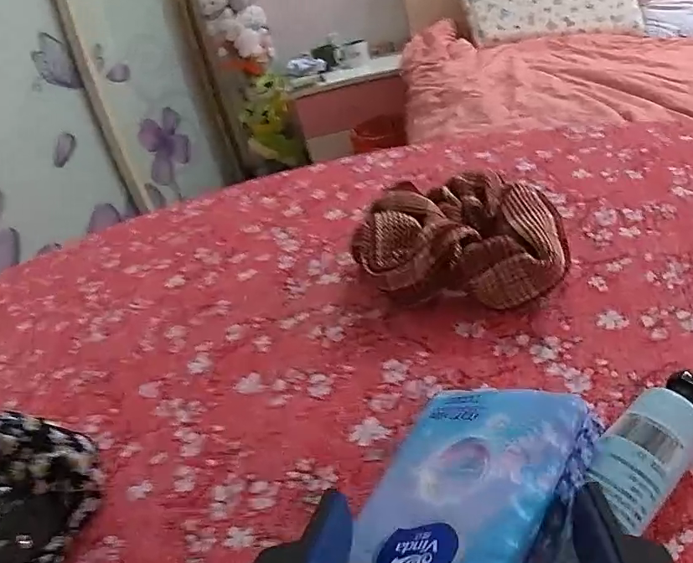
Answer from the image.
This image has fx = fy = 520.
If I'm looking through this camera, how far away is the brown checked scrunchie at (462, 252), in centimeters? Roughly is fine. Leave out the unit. 19
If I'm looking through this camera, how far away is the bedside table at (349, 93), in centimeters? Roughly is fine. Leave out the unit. 177
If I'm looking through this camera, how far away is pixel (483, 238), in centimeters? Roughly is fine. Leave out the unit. 21
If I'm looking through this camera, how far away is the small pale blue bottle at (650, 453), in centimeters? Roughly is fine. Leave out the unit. 11
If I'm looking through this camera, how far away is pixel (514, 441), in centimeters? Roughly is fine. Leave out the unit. 12
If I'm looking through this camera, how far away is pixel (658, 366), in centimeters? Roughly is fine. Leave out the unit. 15
